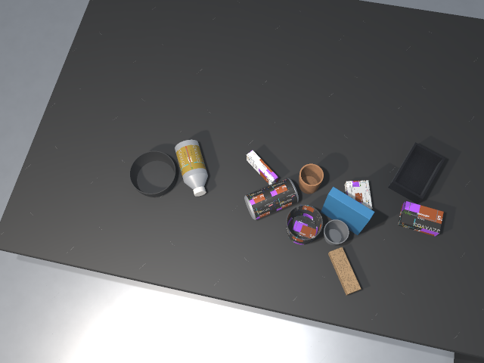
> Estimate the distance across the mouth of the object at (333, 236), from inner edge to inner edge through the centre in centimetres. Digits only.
5.5
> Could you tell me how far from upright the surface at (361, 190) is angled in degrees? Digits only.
90
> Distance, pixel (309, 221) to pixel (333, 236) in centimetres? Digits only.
7.0
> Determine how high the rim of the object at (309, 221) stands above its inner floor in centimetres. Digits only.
6.8
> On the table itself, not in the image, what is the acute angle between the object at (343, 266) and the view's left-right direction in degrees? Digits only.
70
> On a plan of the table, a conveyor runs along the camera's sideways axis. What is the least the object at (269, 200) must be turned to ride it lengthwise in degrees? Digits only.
23
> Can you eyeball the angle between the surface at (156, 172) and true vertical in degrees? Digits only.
90
